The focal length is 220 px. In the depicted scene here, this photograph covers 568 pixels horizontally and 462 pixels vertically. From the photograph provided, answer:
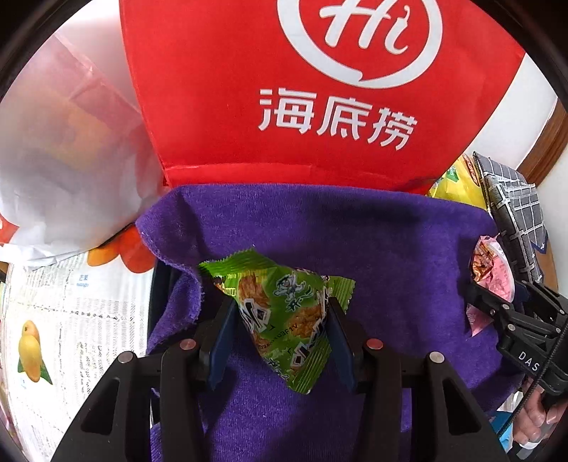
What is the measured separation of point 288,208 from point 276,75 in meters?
0.088

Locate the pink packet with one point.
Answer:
(493, 273)

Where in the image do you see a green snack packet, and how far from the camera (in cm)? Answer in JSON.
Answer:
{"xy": [284, 312], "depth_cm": 9.2}

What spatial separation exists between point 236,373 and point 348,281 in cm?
8.8

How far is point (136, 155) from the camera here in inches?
5.05

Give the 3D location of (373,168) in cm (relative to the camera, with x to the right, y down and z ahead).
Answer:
(6.5, -5.4, 13.6)

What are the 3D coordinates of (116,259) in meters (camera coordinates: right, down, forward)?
(-0.133, 0.010, 0.141)

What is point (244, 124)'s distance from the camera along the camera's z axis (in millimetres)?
106

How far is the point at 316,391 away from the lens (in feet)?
0.371

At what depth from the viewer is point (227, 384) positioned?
110 millimetres

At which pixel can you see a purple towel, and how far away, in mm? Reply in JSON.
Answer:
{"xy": [390, 248], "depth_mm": 164}

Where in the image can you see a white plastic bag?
(60, 160)

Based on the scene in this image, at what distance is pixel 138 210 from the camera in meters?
0.150

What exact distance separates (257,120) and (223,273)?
8.3 centimetres

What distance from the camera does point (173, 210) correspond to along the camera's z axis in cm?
12.4

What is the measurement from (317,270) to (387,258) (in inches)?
2.40

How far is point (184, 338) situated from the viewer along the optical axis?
0.096 meters

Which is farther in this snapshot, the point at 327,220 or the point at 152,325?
the point at 327,220

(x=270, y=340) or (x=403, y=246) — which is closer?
(x=270, y=340)

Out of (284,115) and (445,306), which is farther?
(445,306)

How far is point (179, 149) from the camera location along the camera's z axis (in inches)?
4.51
